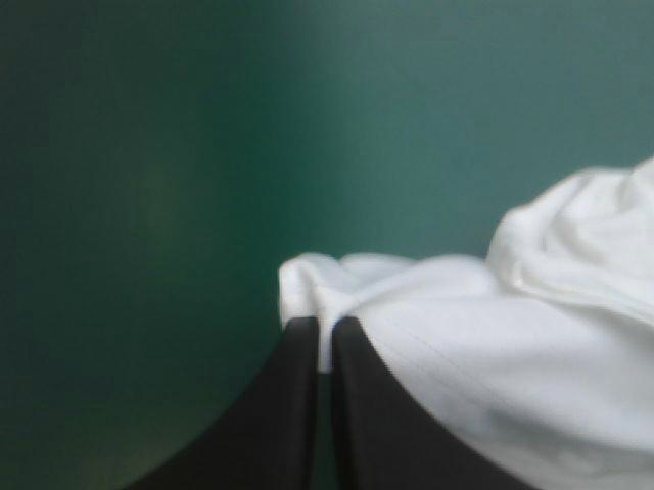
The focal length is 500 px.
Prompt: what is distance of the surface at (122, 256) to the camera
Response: about 0.342 m

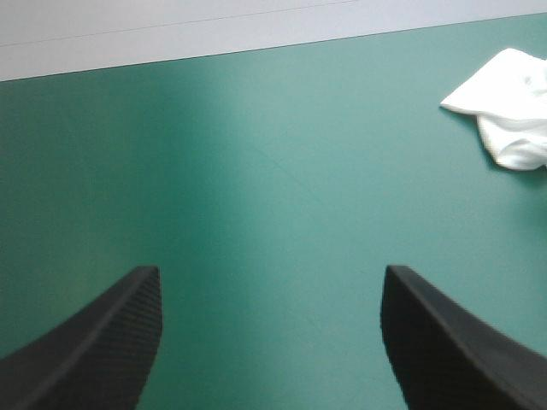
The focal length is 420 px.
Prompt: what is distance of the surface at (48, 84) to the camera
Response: about 0.609 m

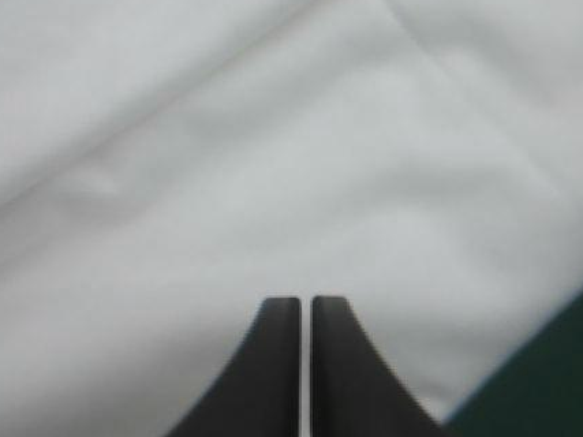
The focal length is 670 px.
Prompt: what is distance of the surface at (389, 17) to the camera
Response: about 0.206 m

